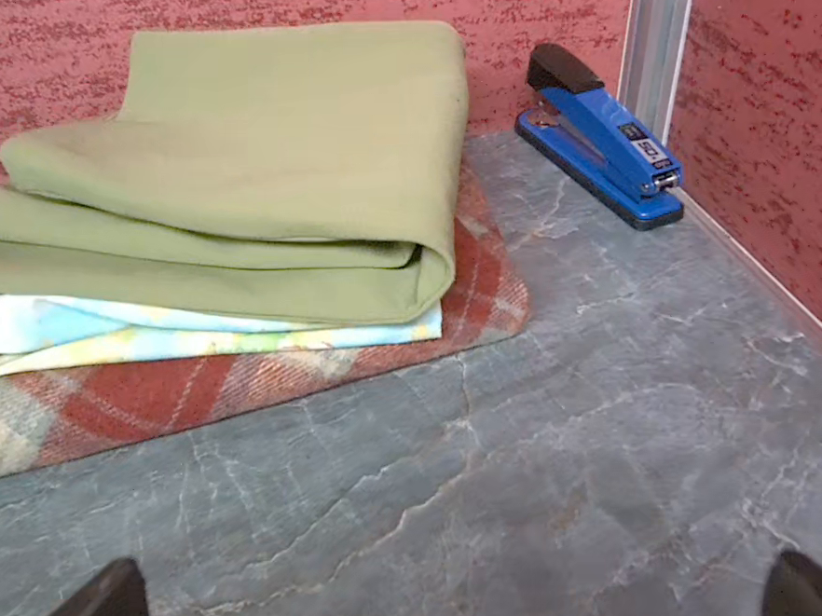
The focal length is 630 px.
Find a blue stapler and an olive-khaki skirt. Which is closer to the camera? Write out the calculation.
Blue stapler: pixel (609, 142), depth ≈ 38.8 cm
Olive-khaki skirt: pixel (259, 175), depth ≈ 25.1 cm
Compare the depths: 25.1 < 38.8
Answer: olive-khaki skirt
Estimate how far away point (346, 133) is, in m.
0.288
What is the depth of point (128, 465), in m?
0.252
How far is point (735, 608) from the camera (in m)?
0.205
